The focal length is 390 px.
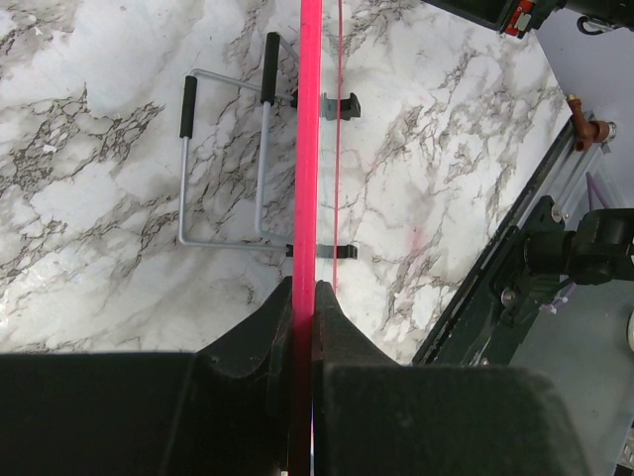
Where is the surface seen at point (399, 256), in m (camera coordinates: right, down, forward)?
(0.094, 0.016, 0.456)

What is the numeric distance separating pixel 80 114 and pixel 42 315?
15.4cm

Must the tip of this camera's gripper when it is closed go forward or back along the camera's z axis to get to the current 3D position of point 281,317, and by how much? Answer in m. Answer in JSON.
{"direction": "back", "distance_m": 0.045}

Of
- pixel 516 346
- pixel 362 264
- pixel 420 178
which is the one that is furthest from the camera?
pixel 516 346

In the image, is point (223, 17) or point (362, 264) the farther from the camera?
point (362, 264)

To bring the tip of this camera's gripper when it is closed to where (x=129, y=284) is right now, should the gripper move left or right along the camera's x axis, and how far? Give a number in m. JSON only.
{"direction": "left", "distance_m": 0.147}

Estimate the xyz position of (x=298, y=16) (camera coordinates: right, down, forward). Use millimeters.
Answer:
(-22, -232, 395)

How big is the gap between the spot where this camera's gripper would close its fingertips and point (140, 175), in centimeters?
23.1

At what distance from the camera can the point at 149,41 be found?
12.67 inches

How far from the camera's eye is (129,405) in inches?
1.29

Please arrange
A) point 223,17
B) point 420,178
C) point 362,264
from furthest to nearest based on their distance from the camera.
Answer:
1. point 420,178
2. point 362,264
3. point 223,17

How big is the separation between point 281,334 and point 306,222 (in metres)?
0.031

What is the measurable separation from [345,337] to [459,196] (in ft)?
1.522

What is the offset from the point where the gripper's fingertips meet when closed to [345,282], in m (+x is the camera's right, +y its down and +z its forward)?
(0.034, 0.023, 0.266)

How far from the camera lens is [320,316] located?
10.6 cm

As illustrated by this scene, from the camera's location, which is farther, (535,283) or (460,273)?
(535,283)

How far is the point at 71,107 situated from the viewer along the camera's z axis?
293 millimetres

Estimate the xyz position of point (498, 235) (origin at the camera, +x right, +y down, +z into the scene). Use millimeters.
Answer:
(256, -10, 552)

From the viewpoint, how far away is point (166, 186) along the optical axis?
32.7cm

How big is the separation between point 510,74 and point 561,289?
0.340 meters

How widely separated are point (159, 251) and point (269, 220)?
10.3 cm

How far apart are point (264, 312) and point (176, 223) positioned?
250 mm

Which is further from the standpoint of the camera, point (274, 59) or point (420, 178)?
point (420, 178)

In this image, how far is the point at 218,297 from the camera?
347 millimetres

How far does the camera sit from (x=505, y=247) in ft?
1.820

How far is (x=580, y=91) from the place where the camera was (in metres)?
0.664

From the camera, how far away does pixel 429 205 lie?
1.585 ft
